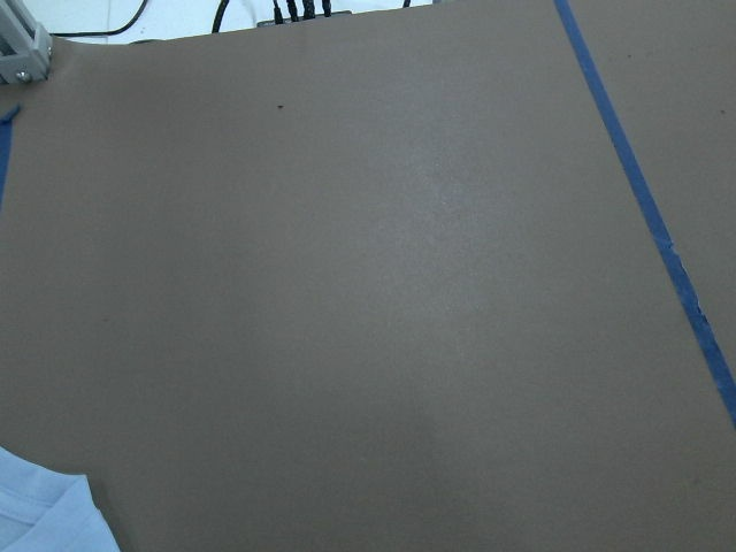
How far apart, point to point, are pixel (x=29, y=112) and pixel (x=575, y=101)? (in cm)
37.4
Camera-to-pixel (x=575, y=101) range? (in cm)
36.0
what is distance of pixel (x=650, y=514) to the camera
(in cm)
25.3
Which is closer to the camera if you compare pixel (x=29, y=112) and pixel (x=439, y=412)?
pixel (x=439, y=412)
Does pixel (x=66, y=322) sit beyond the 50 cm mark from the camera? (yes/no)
No.
